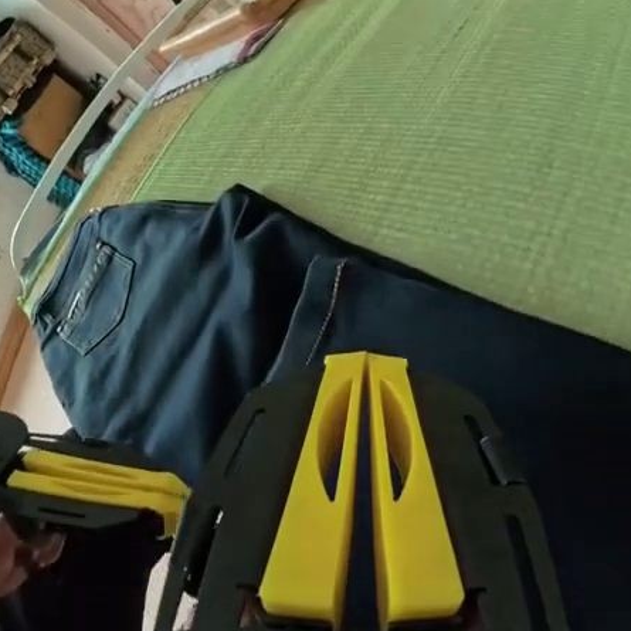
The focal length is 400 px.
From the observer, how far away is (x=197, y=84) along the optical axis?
829 millimetres

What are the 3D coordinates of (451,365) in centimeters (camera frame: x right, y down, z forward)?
(8.8, 3.1, 24.7)

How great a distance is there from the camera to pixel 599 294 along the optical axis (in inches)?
9.17

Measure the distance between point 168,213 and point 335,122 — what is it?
25.7 cm

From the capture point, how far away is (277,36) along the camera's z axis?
716 millimetres

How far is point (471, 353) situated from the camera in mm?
242

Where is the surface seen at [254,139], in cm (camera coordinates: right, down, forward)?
(-9.4, -26.3, 57.1)

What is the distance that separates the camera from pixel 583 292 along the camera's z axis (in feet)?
0.786

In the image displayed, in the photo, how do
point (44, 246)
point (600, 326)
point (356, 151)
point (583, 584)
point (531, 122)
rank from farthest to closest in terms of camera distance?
point (44, 246)
point (356, 151)
point (531, 122)
point (600, 326)
point (583, 584)

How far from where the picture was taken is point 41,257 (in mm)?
943

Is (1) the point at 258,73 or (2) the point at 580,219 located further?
(1) the point at 258,73

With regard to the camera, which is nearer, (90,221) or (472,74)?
(472,74)

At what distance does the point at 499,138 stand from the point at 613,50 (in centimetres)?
18.5

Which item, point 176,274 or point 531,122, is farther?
point 176,274

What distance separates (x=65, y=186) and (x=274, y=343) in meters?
2.837

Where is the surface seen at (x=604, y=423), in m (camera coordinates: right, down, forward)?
(0.163, 0.057, 0.180)

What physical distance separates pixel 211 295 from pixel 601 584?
0.425 metres

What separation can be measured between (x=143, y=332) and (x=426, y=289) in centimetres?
35.8

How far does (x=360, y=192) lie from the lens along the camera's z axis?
1.314ft

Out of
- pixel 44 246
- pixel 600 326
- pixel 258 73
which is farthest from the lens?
pixel 44 246

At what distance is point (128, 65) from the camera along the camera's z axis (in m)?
1.003

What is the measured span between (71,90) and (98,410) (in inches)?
104.66

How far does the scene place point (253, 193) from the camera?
45.7 cm
